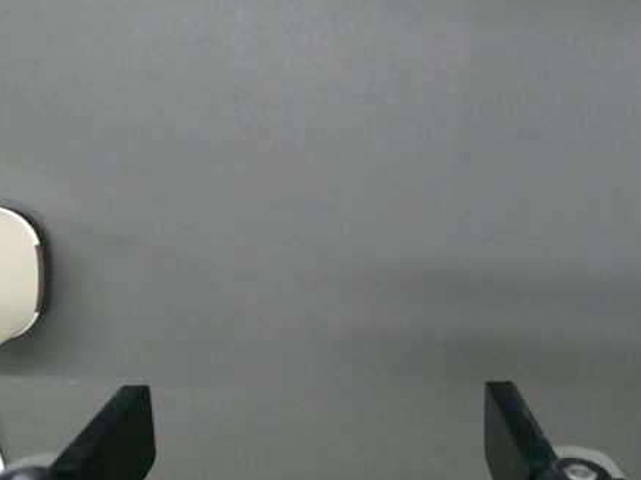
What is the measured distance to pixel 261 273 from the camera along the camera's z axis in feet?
1.90

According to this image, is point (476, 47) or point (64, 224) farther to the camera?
point (64, 224)

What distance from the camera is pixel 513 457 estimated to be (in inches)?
4.83

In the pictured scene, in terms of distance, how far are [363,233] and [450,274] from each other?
0.10 metres

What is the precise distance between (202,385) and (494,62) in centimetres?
43.4

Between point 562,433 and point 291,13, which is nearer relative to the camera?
point 291,13

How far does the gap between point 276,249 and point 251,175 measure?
76 millimetres

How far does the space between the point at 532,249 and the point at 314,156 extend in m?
0.23

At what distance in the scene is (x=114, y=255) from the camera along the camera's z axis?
0.59 meters

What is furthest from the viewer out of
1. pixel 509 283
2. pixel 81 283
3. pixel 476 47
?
pixel 81 283

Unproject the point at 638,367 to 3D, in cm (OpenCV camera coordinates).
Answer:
(32.0, 12.8, 56.0)

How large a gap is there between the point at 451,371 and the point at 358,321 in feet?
0.35

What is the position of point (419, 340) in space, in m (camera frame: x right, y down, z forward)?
(0.100, 0.101, 0.576)

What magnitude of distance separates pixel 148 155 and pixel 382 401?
1.118ft

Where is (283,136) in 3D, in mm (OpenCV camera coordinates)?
(-35, -100, 547)

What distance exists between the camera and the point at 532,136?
524 millimetres

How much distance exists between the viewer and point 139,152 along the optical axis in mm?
564

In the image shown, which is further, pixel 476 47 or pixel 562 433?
pixel 562 433

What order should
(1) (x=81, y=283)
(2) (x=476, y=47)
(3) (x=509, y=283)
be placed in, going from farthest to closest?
(1) (x=81, y=283), (3) (x=509, y=283), (2) (x=476, y=47)

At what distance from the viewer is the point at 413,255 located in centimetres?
55.9

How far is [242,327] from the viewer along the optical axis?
23.29 inches

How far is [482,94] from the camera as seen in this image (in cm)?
52.0

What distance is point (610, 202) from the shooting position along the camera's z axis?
529 mm
